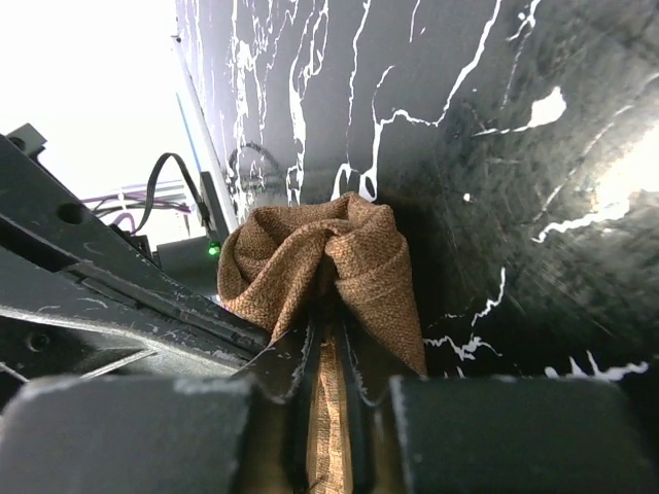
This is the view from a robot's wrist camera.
The depth of point (x=567, y=279) is 7.2 cm.
Comparing point (x=471, y=155) and point (x=395, y=106), the more distant object is point (x=395, y=106).
The distance separating point (x=484, y=337) and point (x=567, y=279) is roughly 2.9 cm.
The distance from point (x=471, y=155) to point (x=485, y=44) is 2.2 cm.
The camera sees point (x=484, y=337) at a depth of 9.5 cm.
The estimated distance from point (x=471, y=314) to point (x=395, y=106) is 5.8 cm.
In terms of distance to the camera, between point (x=485, y=44) and point (x=471, y=314) the larger belongs to point (x=471, y=314).
